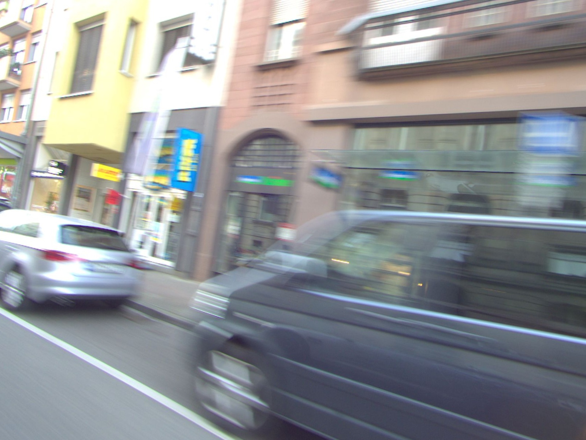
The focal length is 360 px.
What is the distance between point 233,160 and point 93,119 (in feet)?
17.8

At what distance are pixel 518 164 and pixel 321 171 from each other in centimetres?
329

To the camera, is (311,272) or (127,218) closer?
(311,272)

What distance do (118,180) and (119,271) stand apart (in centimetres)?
770

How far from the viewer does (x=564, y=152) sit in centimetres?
382

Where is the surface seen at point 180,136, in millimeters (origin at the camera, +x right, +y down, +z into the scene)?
(-3052, -2193, 9953)

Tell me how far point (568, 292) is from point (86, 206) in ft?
54.6

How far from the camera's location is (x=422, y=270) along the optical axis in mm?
2353

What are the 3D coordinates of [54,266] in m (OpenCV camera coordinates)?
(-3.34, 0.63, 5.09)

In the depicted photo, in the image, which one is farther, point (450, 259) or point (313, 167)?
point (313, 167)

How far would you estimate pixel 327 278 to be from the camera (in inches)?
121

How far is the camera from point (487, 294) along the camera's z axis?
6.98 feet

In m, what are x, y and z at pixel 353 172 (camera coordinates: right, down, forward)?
(1.38, -1.04, 8.24)

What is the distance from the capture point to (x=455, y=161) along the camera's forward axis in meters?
6.94

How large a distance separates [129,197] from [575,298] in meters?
12.7

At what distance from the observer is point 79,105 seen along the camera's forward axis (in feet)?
41.1

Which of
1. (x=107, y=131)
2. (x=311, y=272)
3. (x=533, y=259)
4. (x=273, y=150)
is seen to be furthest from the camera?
(x=107, y=131)

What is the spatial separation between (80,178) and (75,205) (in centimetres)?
370

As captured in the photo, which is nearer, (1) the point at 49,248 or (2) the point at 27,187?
(1) the point at 49,248

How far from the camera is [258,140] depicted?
32.0 ft

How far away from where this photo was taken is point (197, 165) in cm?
1030

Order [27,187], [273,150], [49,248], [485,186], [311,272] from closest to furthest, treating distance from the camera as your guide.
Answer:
[311,272] < [49,248] < [485,186] < [273,150] < [27,187]

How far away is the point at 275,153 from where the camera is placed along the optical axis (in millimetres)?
9524
